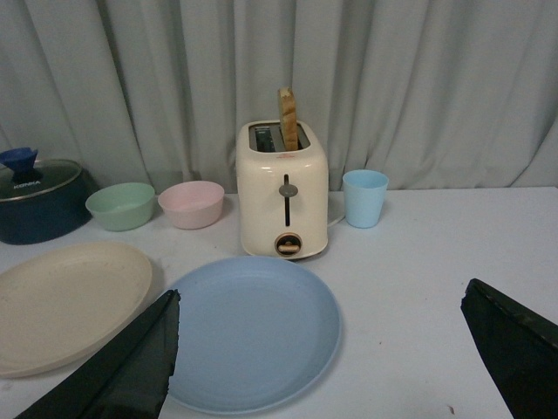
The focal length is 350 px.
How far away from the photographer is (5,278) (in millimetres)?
493

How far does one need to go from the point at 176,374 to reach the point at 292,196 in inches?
10.15

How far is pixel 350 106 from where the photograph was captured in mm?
637

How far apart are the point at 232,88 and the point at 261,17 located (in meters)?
0.125

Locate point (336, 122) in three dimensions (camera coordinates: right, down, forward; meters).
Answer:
(0.107, -0.171, 0.652)

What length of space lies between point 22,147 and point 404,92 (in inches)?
27.45

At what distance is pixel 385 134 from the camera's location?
64.6cm

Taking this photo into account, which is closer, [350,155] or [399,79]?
[399,79]

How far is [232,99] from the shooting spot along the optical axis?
624 mm

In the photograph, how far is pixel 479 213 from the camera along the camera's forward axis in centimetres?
65.2

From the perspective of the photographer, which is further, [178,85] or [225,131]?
[225,131]

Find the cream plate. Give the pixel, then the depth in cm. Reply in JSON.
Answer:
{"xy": [65, 301], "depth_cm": 47.2}

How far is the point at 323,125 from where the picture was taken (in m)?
0.632

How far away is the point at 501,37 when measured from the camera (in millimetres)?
566

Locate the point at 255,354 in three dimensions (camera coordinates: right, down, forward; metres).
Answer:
(-0.026, 0.159, 0.390)

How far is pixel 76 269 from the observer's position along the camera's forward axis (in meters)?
0.533

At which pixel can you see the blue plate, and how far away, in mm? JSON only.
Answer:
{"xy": [248, 332], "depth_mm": 419}

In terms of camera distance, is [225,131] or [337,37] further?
[225,131]

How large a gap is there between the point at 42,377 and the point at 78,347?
42 millimetres
